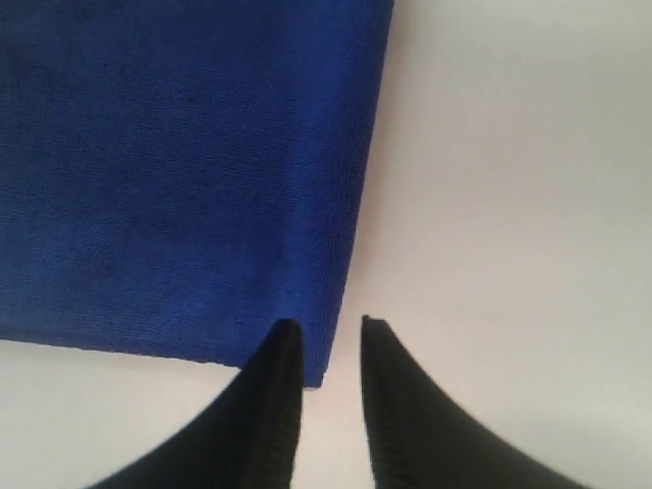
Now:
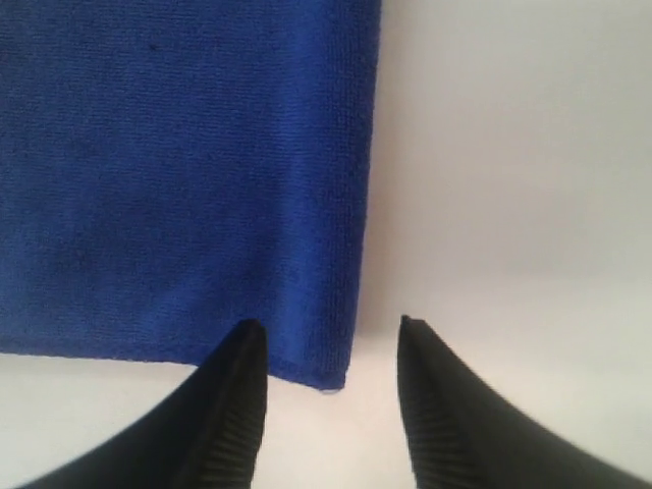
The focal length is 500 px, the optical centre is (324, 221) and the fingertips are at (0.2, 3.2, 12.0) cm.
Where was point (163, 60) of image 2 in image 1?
[198, 110]
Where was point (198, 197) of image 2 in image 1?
[214, 223]
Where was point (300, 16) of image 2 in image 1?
[315, 89]
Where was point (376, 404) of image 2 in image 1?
[346, 401]
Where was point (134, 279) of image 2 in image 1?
[152, 287]
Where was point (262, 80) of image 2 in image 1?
[278, 136]
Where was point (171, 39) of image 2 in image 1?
[207, 94]
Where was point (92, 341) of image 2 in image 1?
[107, 337]
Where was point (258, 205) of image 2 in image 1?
[265, 235]
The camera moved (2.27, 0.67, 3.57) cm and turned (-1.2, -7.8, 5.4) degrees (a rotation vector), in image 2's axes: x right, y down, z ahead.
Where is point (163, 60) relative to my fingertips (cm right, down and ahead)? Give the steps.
Match in image 1: (198, 110)
Lens distortion: small
With the camera's turn undone = (198, 110) rotated by (1.2, 7.8, -5.4) degrees = (258, 111)
Parallax in x = 258 - 163 = 95 px
Pixels from centre = 258 - 324 = -66 px
Depth = (focal length × move right - pixels from centre × move ahead) / parallax = (500 × 2.27 - (-66) × 3.57) / 95 = (1135 - (-235.62)) / 95 = 1370.62 / 95 = 14.4 cm
Right of the camera = (x - centre x) × depth / focal length = (163 - 324) × 14.4 / 500 = -4.6 cm
Down from the camera = (y - centre y) × depth / focal length = (60 - 221) × 14.4 / 500 = -4.6 cm
From the fingertips = (right, down, depth) - fingertips = (-4.6, -4.6, 14.4) - (0.2, 3.2, 12.0) = (-4.8, -7.8, 2.4) cm
Between the fingers? no
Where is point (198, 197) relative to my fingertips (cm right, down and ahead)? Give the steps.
Match in image 1: (214, 223)
Lens distortion: small
With the camera's turn undone = (214, 223) rotated by (1.2, 7.8, -5.4) degrees = (284, 220)
Parallax in x = 284 - 198 = 86 px
Pixels from centre = 284 - 324 = -40 px
Depth = (focal length × move right - pixels from centre × move ahead) / parallax = (500 × 2.27 - (-40) × 3.57) / 86 = (1135 - (-142.8)) / 86 = 1277.8 / 86 = 14.9 cm
Right of the camera = (x - centre x) × depth / focal length = (198 - 324) × 14.9 / 500 = -3.8 cm
Down from the camera = (y - centre y) × depth / focal length = (197 - 221) × 14.9 / 500 = -0.7 cm
From the fingertips = (right, down, depth) - fingertips = (-3.8, -0.7, 14.9) - (0.2, 3.2, 12.0) = (-4.0, -3.9, 2.9) cm
Between the fingers? no
